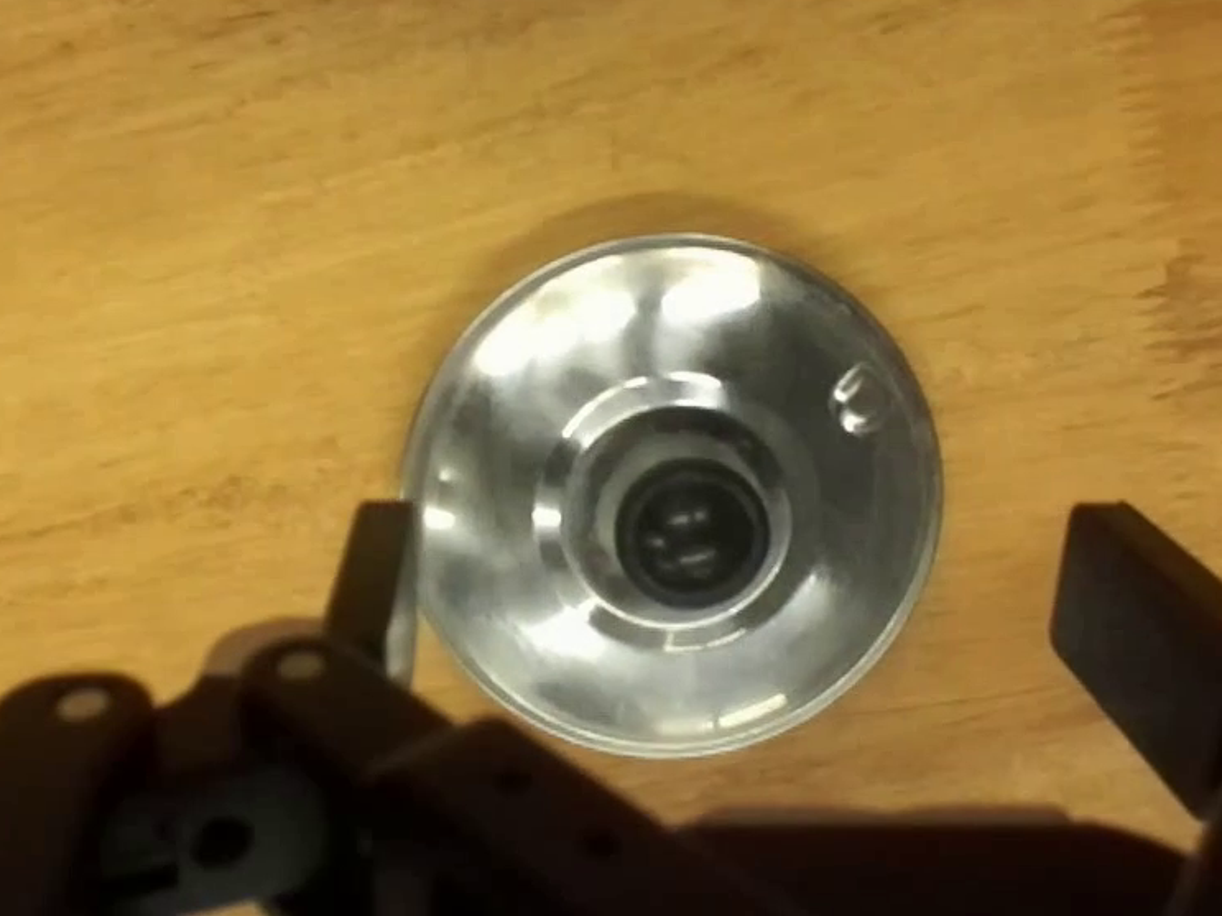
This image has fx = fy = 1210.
Tell me if the silver lid would slide into a 4cm opening without touching the sides.
=> No
